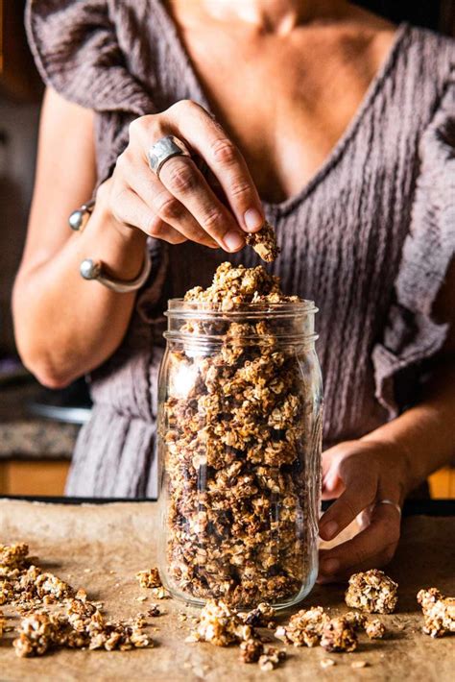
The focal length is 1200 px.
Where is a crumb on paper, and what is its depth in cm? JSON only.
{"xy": [304, 627], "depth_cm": 63.6}
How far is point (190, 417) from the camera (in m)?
0.660
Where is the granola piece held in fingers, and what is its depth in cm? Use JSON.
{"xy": [264, 243], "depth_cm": 68.3}
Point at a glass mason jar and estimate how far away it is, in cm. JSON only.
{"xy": [239, 454], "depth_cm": 65.1}
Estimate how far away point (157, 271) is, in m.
0.897
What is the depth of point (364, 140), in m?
0.960
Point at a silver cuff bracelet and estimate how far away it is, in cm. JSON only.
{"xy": [98, 266], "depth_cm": 79.5}
